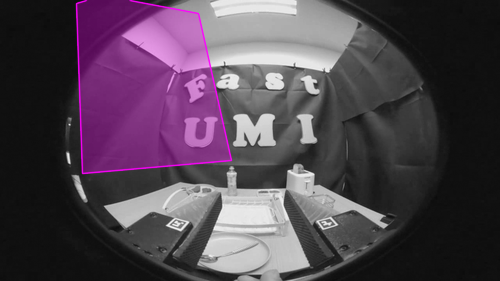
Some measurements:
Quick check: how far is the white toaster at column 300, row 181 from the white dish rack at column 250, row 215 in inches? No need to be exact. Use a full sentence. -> The direct distance between the white toaster at column 300, row 181 and the white dish rack at column 250, row 215 works out to 14 inches.
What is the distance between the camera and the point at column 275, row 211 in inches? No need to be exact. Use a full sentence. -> Relative to the camera, the point at column 275, row 211 sits at a depth of 17 inches.
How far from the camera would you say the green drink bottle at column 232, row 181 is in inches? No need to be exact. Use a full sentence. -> The green drink bottle at column 232, row 181 lies at roughly 28 inches from the camera.
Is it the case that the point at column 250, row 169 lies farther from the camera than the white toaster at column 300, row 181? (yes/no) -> yes
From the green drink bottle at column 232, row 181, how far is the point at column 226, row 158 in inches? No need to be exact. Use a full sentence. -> The point at column 226, row 158 lies at a distance from the green drink bottle at column 232, row 181 of about 12 inches.
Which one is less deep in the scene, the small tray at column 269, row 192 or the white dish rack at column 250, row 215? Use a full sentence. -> Looking at the small tray at column 269, row 192 and the white dish rack at column 250, row 215, what sits nearer the lens is the white dish rack.
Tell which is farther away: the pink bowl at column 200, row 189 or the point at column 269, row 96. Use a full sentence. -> Given the pink bowl at column 200, row 189 and the point at column 269, row 96, the farther one from the lens is the point at column 269, row 96.
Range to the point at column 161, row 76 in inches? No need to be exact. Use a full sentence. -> The depth of the point at column 161, row 76 is 34 inches.
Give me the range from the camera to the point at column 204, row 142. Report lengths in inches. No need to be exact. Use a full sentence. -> The image puts the point at column 204, row 142 at a depth of 39 inches.
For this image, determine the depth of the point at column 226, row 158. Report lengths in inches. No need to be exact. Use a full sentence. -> The estimated depth of the point at column 226, row 158 from the camera is 39 inches.
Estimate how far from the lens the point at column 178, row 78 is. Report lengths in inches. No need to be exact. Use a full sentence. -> The depth at the point at column 178, row 78 is 43 inches.
